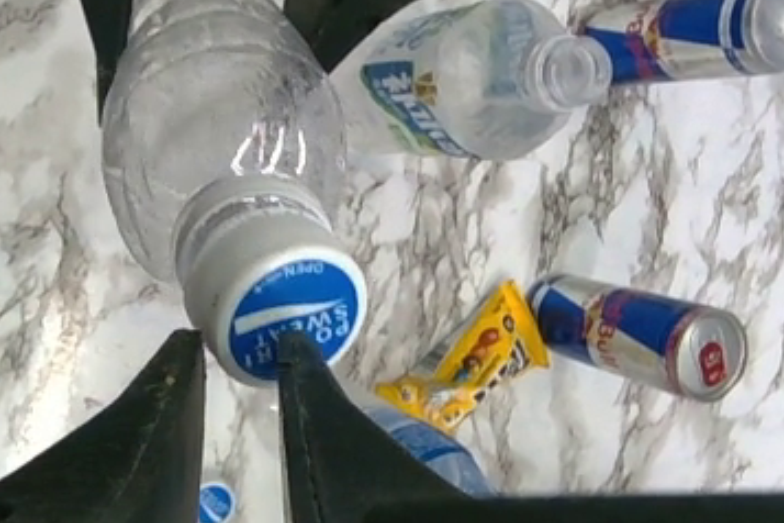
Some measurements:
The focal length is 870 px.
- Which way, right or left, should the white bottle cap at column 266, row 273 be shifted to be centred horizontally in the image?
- right
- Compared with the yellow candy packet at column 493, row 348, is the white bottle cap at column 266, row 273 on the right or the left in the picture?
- left
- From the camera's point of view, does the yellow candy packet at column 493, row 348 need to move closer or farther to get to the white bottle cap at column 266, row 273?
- closer
